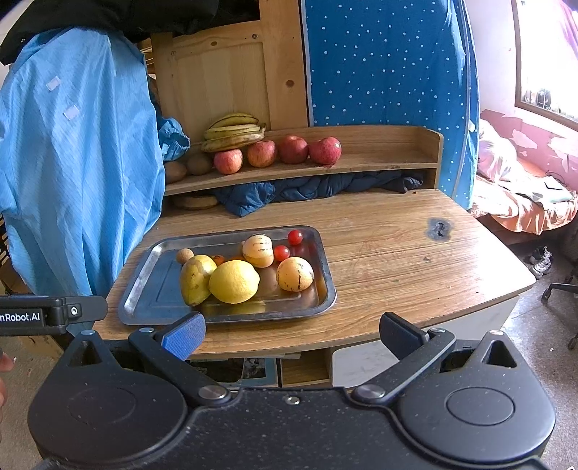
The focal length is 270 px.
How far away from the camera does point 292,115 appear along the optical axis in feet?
1.907

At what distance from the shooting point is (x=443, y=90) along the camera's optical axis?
0.517m

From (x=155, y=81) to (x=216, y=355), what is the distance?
0.625 m

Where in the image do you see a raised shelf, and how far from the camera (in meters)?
[379,162], 0.561 meters

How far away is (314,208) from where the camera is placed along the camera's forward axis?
0.545 metres

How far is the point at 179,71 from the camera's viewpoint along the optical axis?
48.8cm

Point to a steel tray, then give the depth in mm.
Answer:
[144,289], 373 mm

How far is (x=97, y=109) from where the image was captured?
342 mm

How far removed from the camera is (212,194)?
0.583 metres

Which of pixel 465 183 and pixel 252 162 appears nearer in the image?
pixel 252 162

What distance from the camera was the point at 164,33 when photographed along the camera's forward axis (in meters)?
0.420

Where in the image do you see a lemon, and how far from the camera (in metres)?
(233, 276), 0.320 metres

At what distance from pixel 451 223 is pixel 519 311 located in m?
0.893

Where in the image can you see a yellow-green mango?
[195,276]

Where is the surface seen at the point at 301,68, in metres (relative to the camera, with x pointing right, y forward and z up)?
(0.022, 0.513, 0.409)

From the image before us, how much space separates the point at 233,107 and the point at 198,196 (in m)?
0.226

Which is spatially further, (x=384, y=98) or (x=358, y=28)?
(x=384, y=98)

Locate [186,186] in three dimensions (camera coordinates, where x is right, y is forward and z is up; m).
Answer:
(-0.226, 0.538, 0.134)

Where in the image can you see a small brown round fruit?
(184, 255)

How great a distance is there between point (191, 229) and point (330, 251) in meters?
0.281

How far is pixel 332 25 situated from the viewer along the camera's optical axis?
44.4cm

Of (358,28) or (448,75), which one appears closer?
(358,28)
